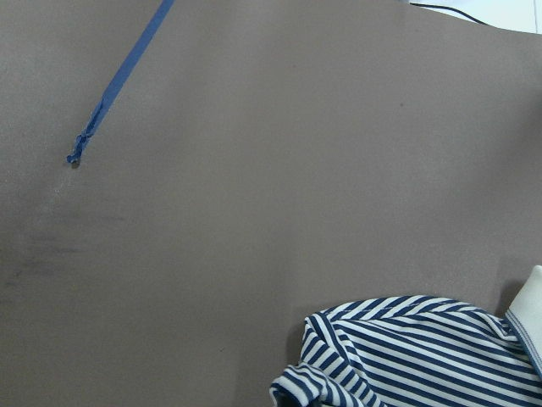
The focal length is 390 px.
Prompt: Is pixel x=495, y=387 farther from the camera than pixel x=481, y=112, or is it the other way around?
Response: pixel x=481, y=112

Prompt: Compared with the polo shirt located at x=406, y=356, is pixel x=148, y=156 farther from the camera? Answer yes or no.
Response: Yes.

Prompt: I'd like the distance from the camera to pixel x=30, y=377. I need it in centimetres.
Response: 20.3

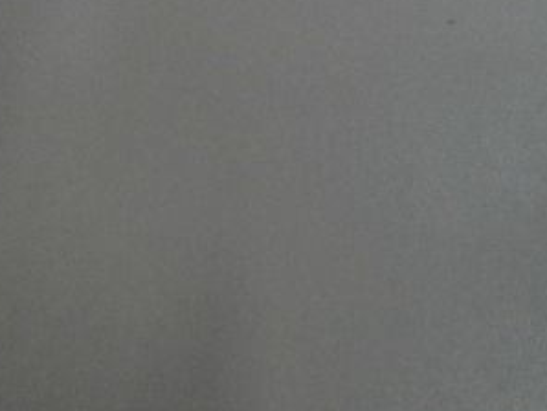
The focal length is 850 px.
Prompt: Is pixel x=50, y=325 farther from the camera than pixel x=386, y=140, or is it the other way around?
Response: pixel x=386, y=140

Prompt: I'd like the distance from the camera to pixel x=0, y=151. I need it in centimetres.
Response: 26.7

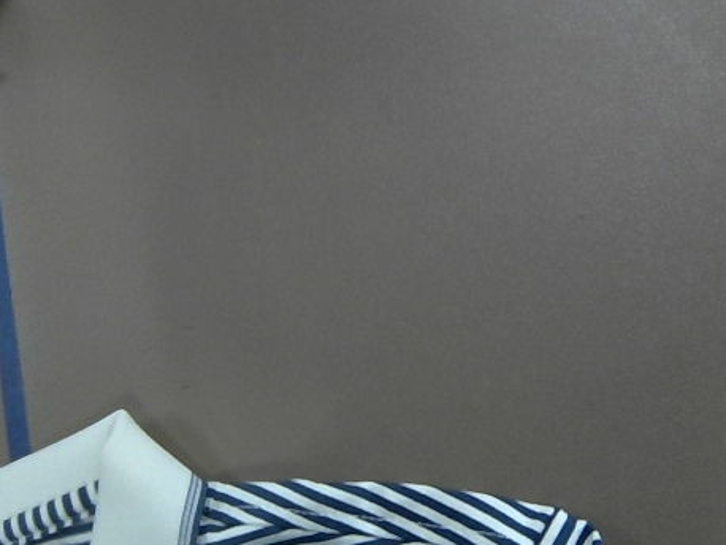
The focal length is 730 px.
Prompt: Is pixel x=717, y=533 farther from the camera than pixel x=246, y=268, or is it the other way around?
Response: pixel x=246, y=268

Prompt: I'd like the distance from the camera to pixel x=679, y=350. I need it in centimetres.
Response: 21.8

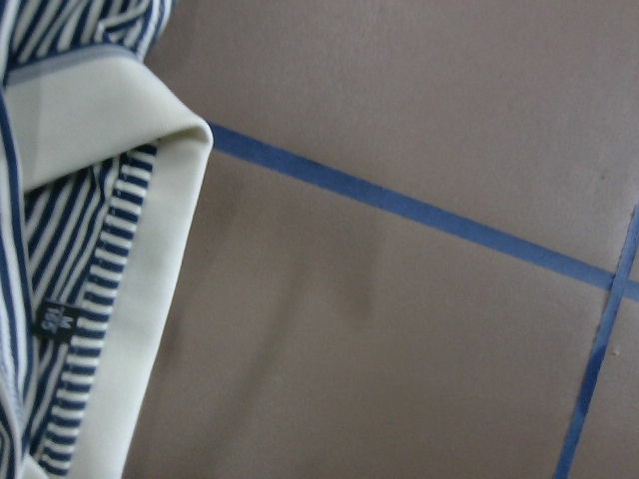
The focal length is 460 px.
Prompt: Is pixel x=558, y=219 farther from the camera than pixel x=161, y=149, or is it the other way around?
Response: pixel x=558, y=219

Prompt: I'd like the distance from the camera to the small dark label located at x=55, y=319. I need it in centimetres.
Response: 16.7

